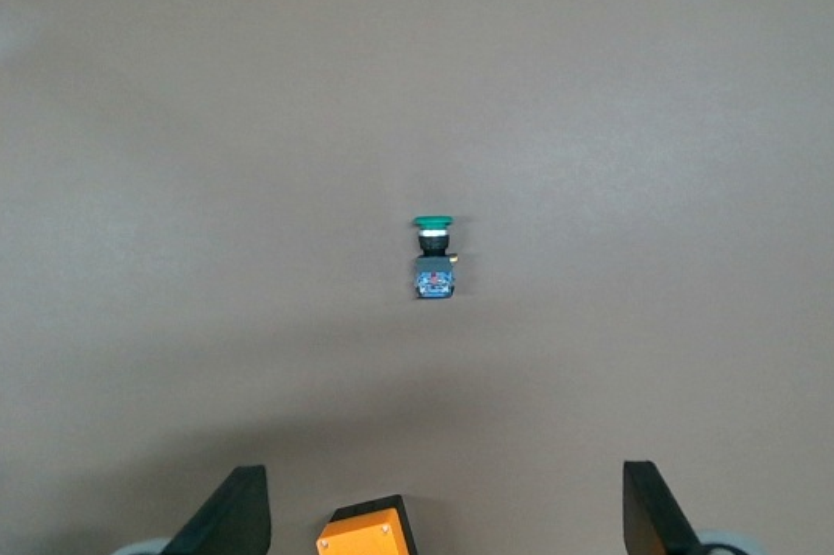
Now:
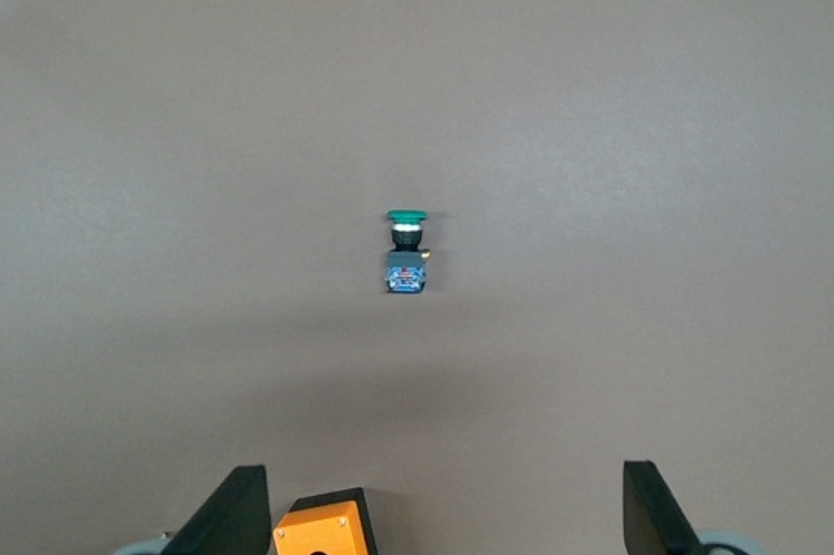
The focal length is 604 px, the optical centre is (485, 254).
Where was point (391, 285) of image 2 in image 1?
[421, 291]
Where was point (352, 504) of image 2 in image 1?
[392, 512]
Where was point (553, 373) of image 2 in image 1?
[586, 371]
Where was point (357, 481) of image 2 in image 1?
[395, 488]
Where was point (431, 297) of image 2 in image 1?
[461, 301]
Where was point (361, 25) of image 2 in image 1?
[378, 35]
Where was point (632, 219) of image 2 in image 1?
[657, 214]
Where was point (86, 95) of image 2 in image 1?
[110, 118]
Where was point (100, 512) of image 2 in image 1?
[141, 531]
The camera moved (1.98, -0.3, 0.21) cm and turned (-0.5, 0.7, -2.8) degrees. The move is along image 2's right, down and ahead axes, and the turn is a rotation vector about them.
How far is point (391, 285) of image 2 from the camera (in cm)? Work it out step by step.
In image 1: (421, 291)
Lens distortion: small
Corrected for the turn = (421, 291) rotated by (0.5, -0.7, 2.8) degrees = (412, 282)
Disparity in x = 412 - 391 = 21 px
Pixels from centre = 412 - 485 = -73 px
Depth = (focal length * move right - pixels from centre * move ahead) / disparity = (604 * 1.98 - (-73) * 0.21) / 21 = (1195.92 - (-15.33)) / 21 = 1211.25 / 21 = 57.7 cm
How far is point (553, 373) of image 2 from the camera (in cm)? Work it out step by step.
In image 1: (586, 371)
Lens distortion: small
Corrected for the turn = (586, 371) rotated by (0.5, -0.7, 2.8) degrees = (573, 370)
Disparity in x = 573 - 553 = 20 px
Pixels from centre = 573 - 485 = 88 px
Depth = (focal length * move right - pixels from centre * move ahead) / disparity = (604 * 1.98 - 88 * 0.21) / 20 = (1195.92 - 18.48) / 20 = 1177.44 / 20 = 58.9 cm
